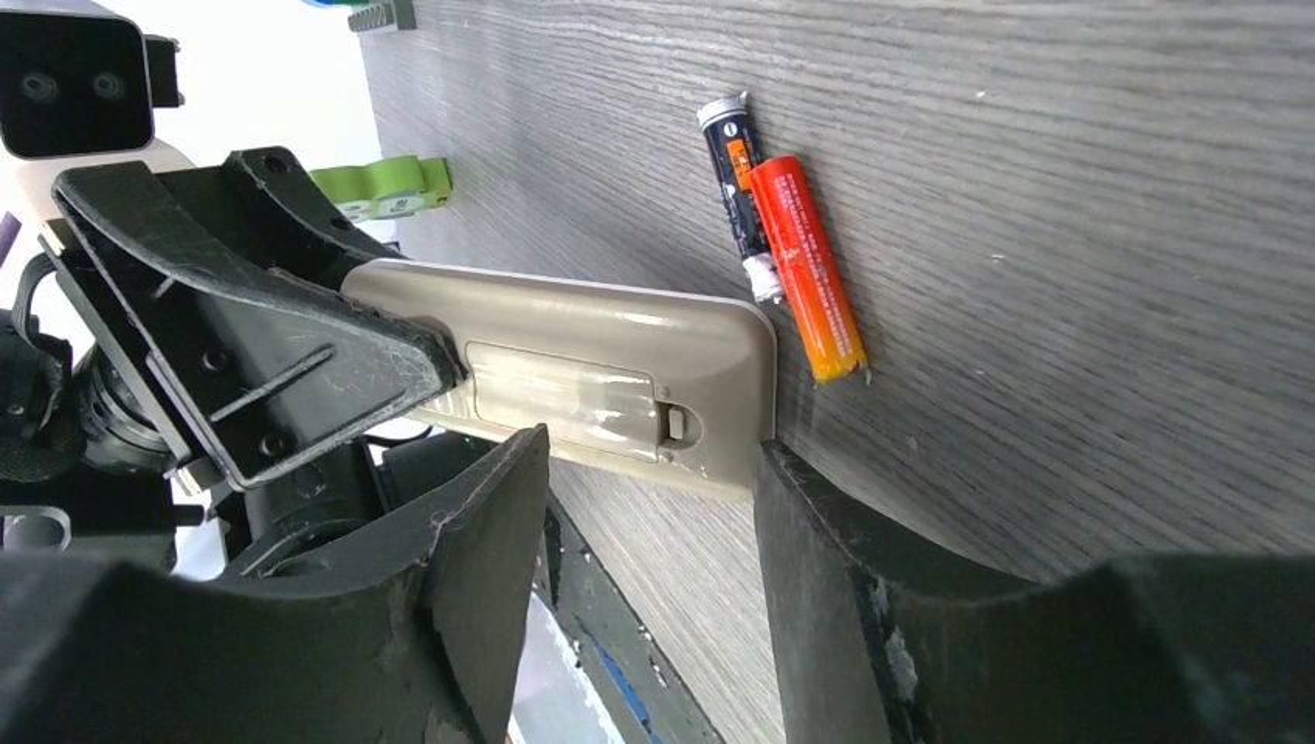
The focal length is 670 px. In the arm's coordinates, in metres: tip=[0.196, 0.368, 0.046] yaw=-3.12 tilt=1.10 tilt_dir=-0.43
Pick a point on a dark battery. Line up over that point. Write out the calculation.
Dark battery: at (723, 117)
Going straight down, the gripper lands at: (682, 439)
Offset right in the picture ≈ -0.010 m, after correcting for the viewing angle (in raw pixels, the point is right of the landing spot)
Offset up in the picture ≈ 0.068 m
Picture right, in the arm's axes = (cos(yaw), sin(yaw)) = (cos(-3.12), sin(-3.12)) = (-1.000, -0.022)
Picture up, in the arm's axes = (-sin(yaw), cos(yaw)) = (0.022, -1.000)
Move = offset right × picture right + offset up × picture up = -0.010 × (-1.000, -0.022) + 0.068 × (0.022, -1.000) = (0.011, -0.068) m
Target = tip + move = (0.196, 0.368) + (0.011, -0.068) = (0.207, 0.300) m
Distance to move = √(0.011² + (-0.068)²) = 0.069 m
Lined up before moving (within 0.02 m)? 0.069 ≥ 0.02, so no
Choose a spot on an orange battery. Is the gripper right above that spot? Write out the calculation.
Orange battery: at (796, 239)
Going straight down, the gripper lands at: (682, 439)
Offset right in the picture ≈ 0.015 m
Offset up in the picture ≈ 0.049 m
Picture right, in the arm's axes = (cos(yaw), sin(yaw)) = (cos(-3.12), sin(-3.12)) = (-1.000, -0.022)
Picture up, in the arm's axes = (-sin(yaw), cos(yaw)) = (0.022, -1.000)
Move = offset right × picture right + offset up × picture up = 0.015 × (-1.000, -0.022) + 0.049 × (0.022, -1.000) = (-0.014, -0.049) m
Target = tip + move = (0.196, 0.368) + (-0.014, -0.049) = (0.182, 0.319) m
Distance to move = √((-0.014)² + (-0.049)²) = 0.051 m
Lined up (within 0.02 m)? 0.051 ≥ 0.02, so no
